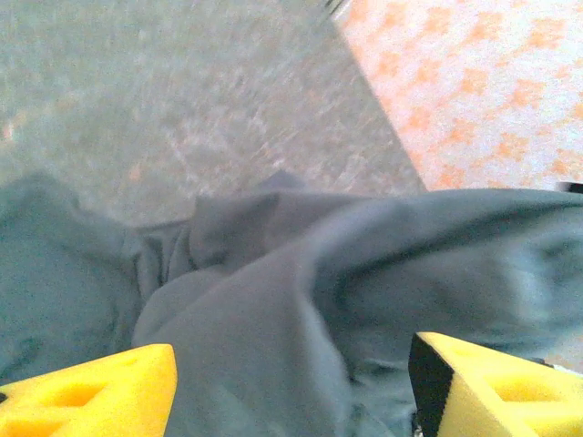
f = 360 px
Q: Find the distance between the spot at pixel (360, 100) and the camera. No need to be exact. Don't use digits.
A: Seven hundred eighteen millimetres.
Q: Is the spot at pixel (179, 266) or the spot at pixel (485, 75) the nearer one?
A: The spot at pixel (179, 266).
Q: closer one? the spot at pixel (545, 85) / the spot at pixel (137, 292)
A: The spot at pixel (137, 292).
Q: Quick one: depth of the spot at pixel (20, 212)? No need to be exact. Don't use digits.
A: Three hundred nine millimetres.
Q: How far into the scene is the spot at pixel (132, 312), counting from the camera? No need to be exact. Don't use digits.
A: Three hundred thirty-three millimetres.
